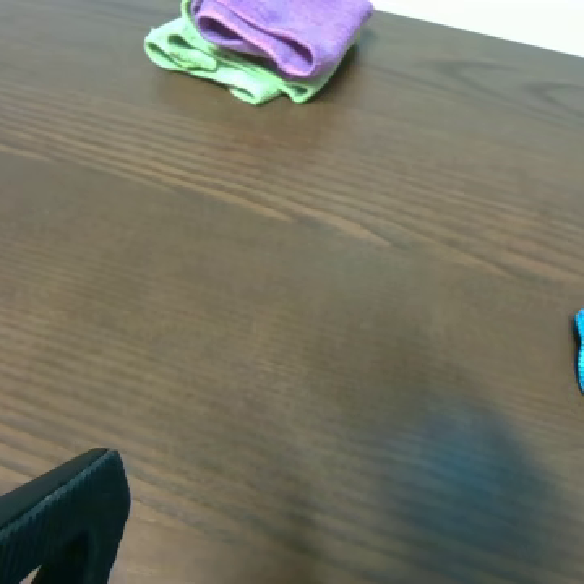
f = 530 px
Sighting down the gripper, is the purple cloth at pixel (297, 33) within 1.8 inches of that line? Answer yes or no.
No.
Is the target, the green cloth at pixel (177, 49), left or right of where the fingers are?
Left.
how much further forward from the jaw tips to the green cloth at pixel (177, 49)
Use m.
0.364 meters in the pointing direction.
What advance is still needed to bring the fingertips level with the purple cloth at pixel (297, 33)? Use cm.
Around 34.4 centimeters to go.
